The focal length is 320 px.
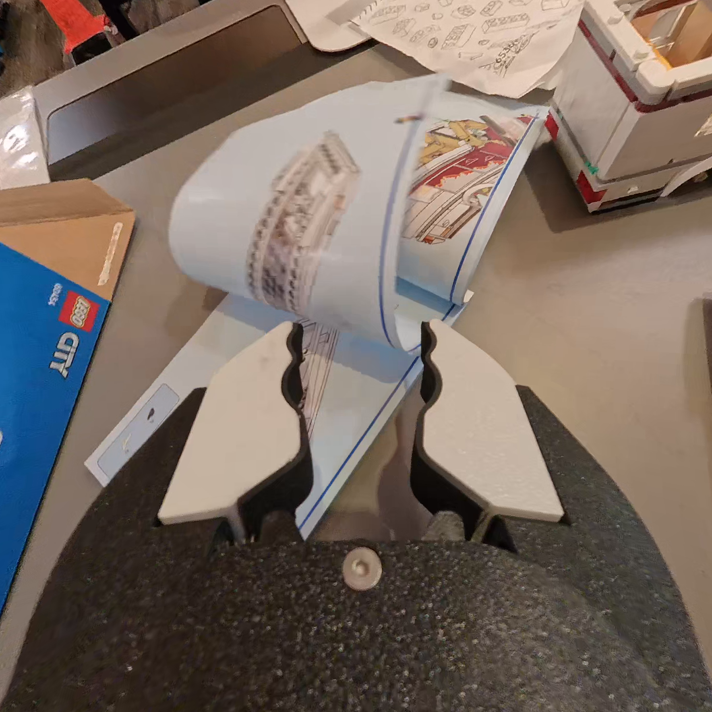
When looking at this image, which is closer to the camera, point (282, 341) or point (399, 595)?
point (399, 595)

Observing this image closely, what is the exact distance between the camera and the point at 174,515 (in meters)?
0.062

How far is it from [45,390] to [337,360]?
0.166 meters

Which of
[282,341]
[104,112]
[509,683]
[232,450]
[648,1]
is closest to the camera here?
[509,683]

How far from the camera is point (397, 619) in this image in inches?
1.78

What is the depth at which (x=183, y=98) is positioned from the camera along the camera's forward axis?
0.953 ft

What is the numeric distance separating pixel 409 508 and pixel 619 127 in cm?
18.9

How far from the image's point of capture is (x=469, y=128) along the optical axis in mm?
173

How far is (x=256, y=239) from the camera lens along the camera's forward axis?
140mm

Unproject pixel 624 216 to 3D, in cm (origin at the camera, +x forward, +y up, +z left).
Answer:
(17.1, 7.6, -14.6)

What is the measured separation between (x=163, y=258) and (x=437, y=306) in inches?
7.64

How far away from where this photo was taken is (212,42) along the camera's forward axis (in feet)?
1.022

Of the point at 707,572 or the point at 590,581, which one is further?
the point at 707,572

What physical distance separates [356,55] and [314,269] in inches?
9.74

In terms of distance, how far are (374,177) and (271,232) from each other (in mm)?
48

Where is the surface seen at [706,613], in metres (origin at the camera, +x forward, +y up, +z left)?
(0.118, -0.093, -0.127)

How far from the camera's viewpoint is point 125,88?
315 millimetres

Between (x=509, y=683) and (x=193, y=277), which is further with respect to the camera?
(x=193, y=277)

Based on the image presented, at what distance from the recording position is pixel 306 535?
0.150 metres

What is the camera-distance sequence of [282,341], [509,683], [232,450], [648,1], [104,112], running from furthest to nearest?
1. [104,112]
2. [648,1]
3. [282,341]
4. [232,450]
5. [509,683]

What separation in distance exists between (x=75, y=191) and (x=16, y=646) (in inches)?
10.96

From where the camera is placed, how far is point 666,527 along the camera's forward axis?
0.128 meters

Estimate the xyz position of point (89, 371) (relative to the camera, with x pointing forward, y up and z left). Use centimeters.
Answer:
(21.2, -0.9, 17.1)
